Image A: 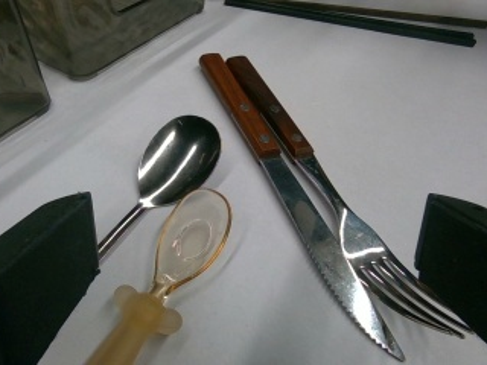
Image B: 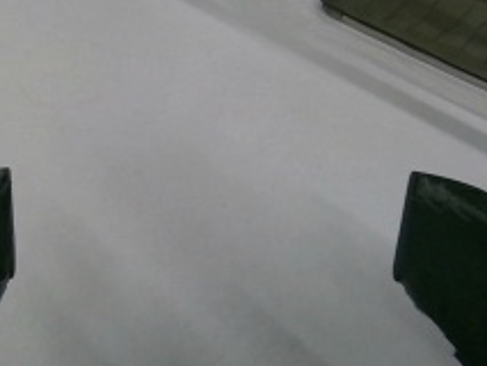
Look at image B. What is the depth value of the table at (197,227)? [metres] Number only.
0.143
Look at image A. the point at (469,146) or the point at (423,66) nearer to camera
point at (469,146)
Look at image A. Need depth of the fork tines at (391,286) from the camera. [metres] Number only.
0.144
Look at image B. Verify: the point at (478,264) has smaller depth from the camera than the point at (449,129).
Yes
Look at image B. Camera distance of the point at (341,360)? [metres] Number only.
0.126
